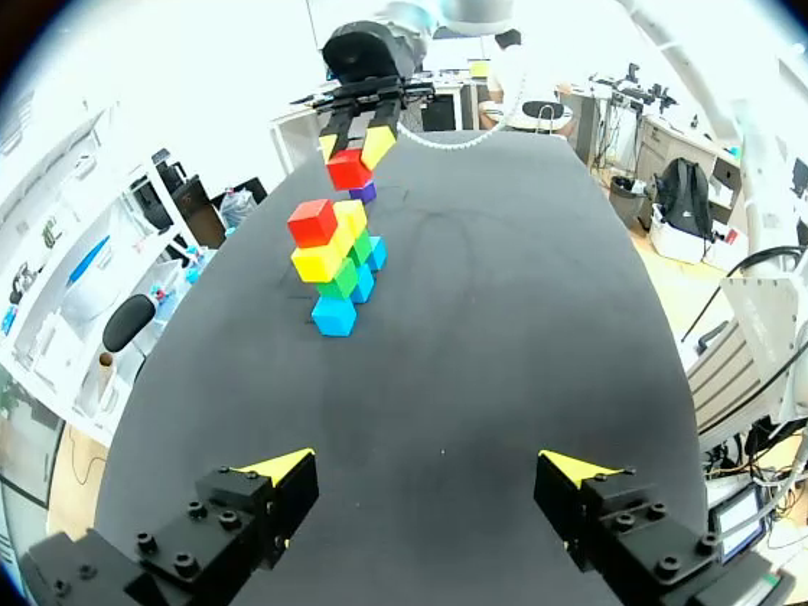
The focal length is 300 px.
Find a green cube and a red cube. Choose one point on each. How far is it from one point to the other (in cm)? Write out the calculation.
Green cube: pixel (342, 286), depth ≈ 26.8 cm
Red cube: pixel (313, 222), depth ≈ 21.8 cm
Gap in the image plane ≈ 4.6 cm
Depth gap = 26.8 − 21.8 = 5.0 cm
Straight-line distance = √(gap in the image plane² + depth gap²) = √(4.6² + 5.0²) = 6.8 cm
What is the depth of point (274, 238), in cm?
43.3
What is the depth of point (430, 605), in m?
0.149
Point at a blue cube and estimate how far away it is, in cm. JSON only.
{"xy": [332, 315], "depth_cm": 27.0}
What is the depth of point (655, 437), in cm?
19.3
